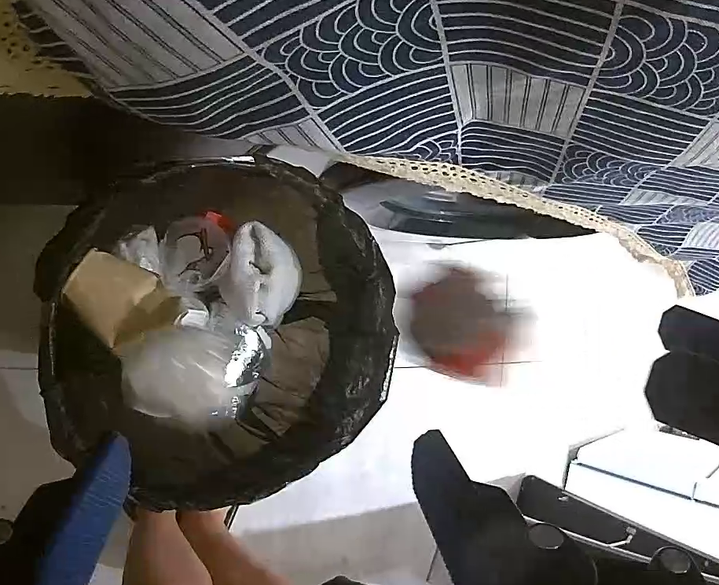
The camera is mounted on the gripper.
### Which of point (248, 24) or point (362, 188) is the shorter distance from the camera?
Point (248, 24).

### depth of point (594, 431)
1462 mm.

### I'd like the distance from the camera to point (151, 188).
282 mm.

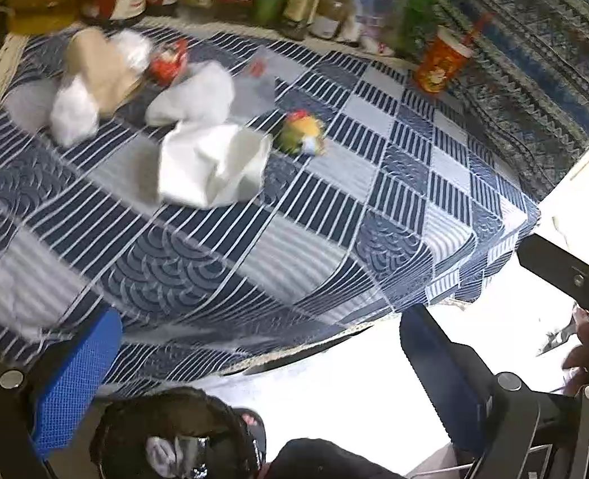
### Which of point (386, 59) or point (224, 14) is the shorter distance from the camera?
Point (224, 14).

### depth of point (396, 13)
585 mm.

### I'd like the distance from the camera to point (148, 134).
295 mm.

